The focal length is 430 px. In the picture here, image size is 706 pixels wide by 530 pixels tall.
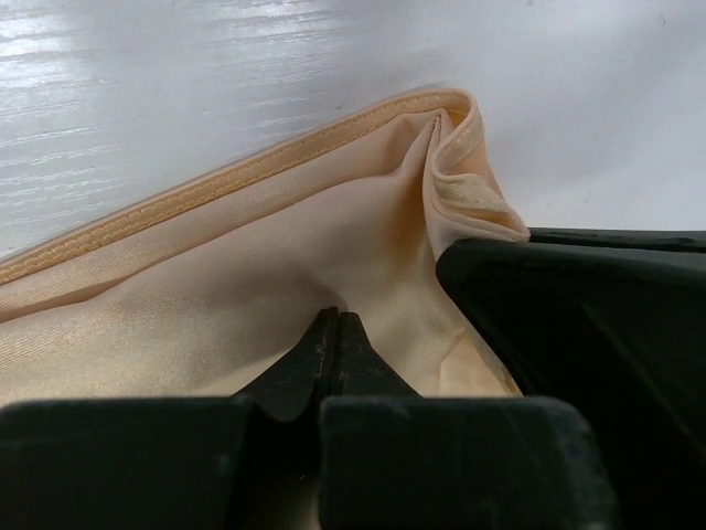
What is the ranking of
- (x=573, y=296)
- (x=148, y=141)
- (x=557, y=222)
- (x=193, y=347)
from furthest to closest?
(x=557, y=222), (x=193, y=347), (x=148, y=141), (x=573, y=296)

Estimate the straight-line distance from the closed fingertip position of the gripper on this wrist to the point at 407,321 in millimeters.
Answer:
28

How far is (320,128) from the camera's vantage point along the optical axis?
0.122m

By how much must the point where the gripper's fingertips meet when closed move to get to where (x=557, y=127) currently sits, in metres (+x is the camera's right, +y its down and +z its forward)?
(0.080, -0.069, 0.008)

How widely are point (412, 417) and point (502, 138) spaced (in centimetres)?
13.8

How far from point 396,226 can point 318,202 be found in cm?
2.7

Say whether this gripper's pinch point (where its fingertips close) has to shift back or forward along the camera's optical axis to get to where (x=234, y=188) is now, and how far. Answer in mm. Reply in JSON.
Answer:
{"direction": "back", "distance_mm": 31}

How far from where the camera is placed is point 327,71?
0.117 meters

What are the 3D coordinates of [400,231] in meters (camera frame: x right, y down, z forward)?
(0.014, -0.013, 0.139)

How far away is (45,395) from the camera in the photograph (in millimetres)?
118

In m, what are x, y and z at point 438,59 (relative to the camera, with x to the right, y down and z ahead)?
(0.025, -0.063, 0.128)

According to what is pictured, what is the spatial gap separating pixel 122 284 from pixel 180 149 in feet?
0.127

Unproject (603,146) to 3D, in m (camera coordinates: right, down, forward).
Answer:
(0.099, -0.050, 0.171)

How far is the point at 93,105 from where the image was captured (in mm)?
99

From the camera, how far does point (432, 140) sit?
0.128 metres

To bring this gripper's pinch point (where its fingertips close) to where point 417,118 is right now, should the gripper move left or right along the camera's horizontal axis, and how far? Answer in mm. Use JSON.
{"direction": "right", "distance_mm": 24}

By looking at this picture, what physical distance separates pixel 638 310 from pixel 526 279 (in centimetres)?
2.1

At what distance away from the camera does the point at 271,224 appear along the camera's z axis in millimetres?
123

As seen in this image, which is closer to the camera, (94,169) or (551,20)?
(94,169)

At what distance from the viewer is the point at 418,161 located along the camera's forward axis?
13.0 cm

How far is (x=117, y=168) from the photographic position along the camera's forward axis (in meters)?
0.106

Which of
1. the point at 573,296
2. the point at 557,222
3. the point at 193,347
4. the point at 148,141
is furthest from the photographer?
the point at 557,222

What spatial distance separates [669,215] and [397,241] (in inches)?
6.23

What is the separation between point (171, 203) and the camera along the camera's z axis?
11.4 centimetres

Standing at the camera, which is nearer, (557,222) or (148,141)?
(148,141)

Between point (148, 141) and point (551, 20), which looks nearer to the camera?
point (148, 141)

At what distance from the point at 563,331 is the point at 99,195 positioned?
0.371ft
